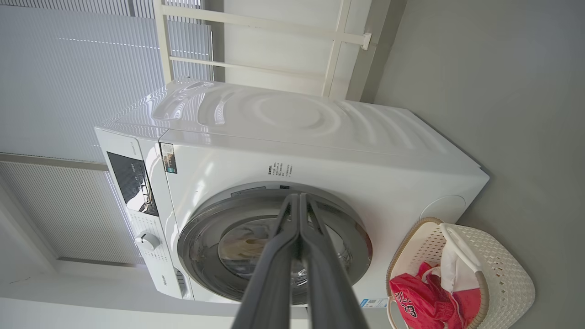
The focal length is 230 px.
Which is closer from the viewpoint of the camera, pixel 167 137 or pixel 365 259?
pixel 167 137

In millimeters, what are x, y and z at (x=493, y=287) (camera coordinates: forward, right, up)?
(353, 330, -203)

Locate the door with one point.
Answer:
[351, 228]

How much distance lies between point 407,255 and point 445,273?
13.4 cm

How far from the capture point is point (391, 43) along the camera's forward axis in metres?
1.011

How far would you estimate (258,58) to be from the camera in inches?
47.84

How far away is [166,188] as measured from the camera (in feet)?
1.652

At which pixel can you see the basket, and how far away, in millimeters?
(507, 274), 375 millimeters

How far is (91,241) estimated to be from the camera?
1.964 m

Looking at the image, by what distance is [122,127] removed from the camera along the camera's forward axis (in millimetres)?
463

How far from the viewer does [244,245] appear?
0.607m

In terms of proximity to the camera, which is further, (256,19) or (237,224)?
(256,19)

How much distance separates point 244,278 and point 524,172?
0.724 metres

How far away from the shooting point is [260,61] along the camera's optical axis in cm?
122.2

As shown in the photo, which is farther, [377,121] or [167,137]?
[377,121]

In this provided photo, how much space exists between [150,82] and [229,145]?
1.174 meters

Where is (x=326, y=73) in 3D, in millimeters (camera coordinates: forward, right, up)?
(1184, 185, 474)

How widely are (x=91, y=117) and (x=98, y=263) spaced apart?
1588mm

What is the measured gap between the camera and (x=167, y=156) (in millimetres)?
460
